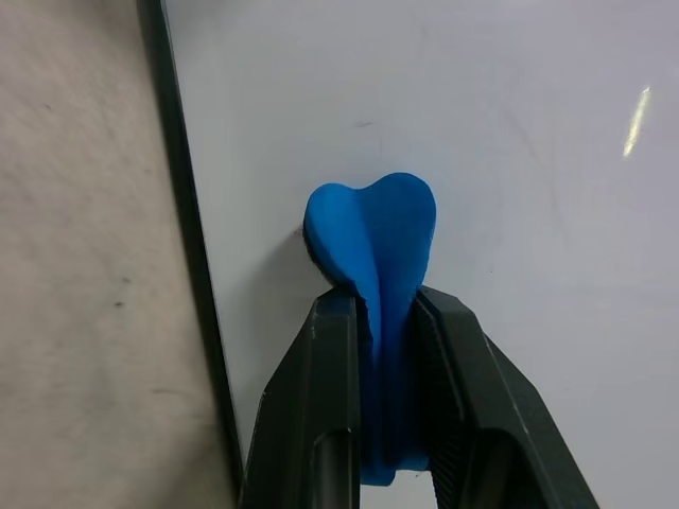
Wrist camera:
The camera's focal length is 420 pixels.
Operator: Estimate how far from the lens the blue eraser located at (373,239) is. Measure in centimetres. Reply in plain English.
Robot: About 9.8 centimeters.
Operator: Estimate how far from the lens the spot at (501,357) is. Measure in centimetres. Reply in plain English.
Robot: About 6.9 centimeters.
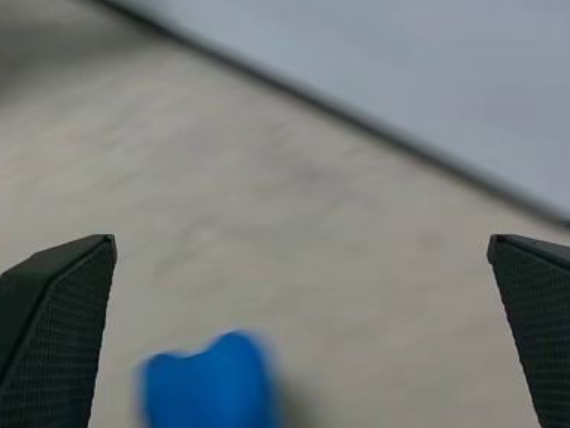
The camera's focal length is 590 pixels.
Operator: Estimate how far from the lens the spot at (258,267) is. Measure in centimetres. Reply in plain English.
Robot: About 19.2 centimeters.
Operator: Estimate how far from the lens the spot at (342,58) is. Measure in centimetres. Reply in plain English.
Robot: About 22.8 centimeters.
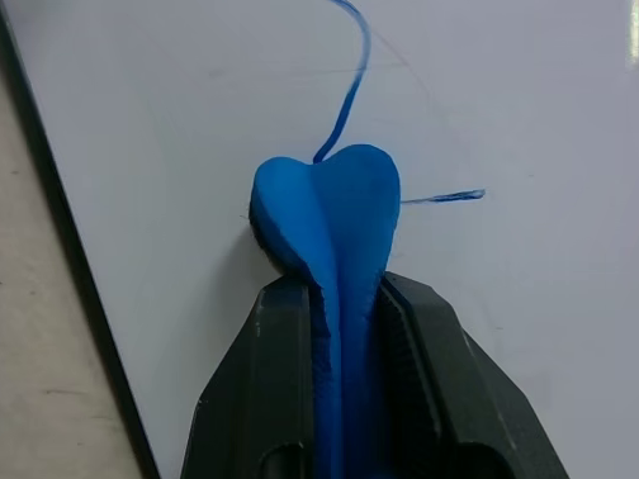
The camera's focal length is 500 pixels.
Operator: Estimate how far from the lens the spot at (364,10) is. Measure in centimetres. Reply in plain English.
Robot: About 12.2 centimeters.
Operator: Estimate how far from the lens the spot at (24,387) is. Measure in centimetres. Reply in plain English.
Robot: About 11.6 centimeters.
